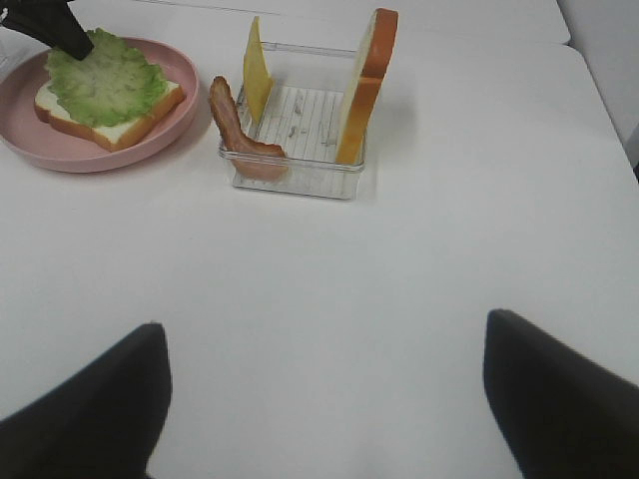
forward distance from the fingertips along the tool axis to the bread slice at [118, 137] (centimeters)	38.4
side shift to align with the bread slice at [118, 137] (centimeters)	18.6 left
